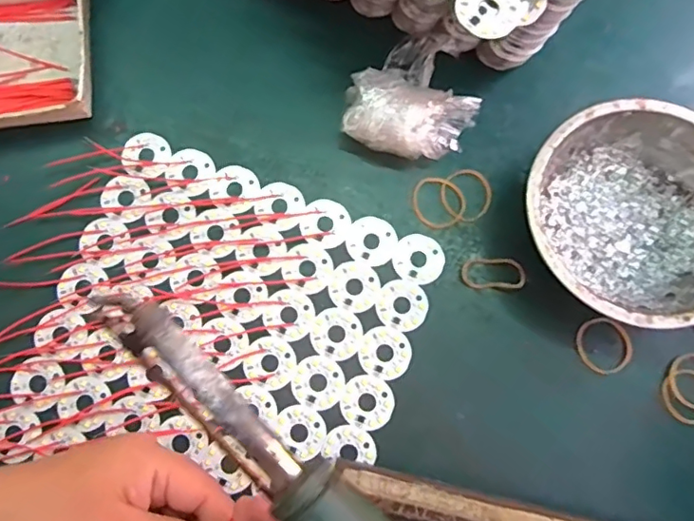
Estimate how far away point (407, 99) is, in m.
0.32
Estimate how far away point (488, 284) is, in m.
0.33
